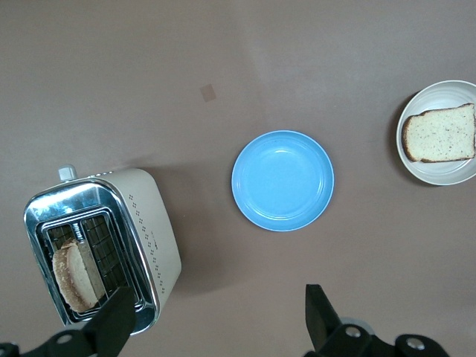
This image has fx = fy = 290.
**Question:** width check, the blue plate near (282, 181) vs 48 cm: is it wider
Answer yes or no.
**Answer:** No

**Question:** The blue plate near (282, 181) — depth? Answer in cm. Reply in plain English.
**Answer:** Roughly 57.3 cm.

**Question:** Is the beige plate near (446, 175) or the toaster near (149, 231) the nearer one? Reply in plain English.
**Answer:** Closer: the toaster

